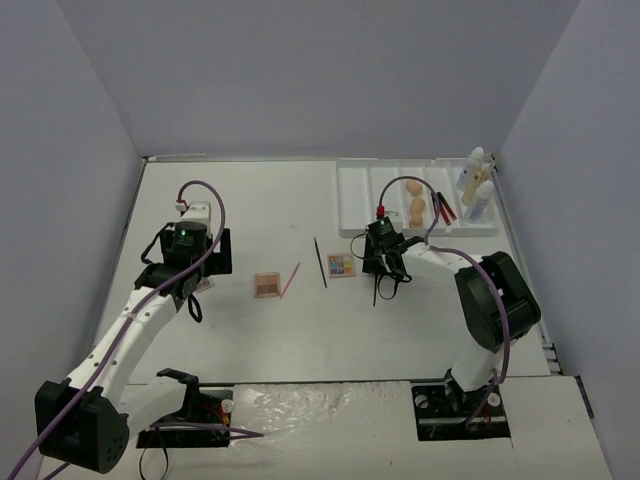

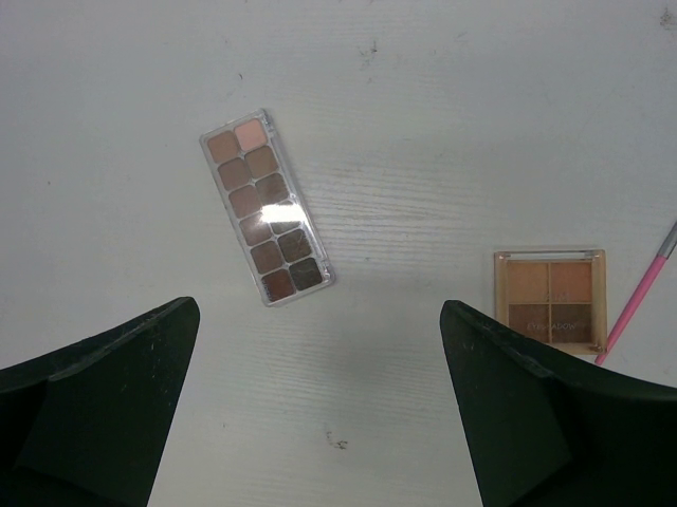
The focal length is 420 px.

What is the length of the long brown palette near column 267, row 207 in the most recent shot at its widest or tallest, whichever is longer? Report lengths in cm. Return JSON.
{"answer_cm": 13.0}
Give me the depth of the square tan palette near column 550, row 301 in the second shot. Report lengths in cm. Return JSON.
{"answer_cm": 26.5}
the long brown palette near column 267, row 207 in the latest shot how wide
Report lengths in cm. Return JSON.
{"answer_cm": 5.1}
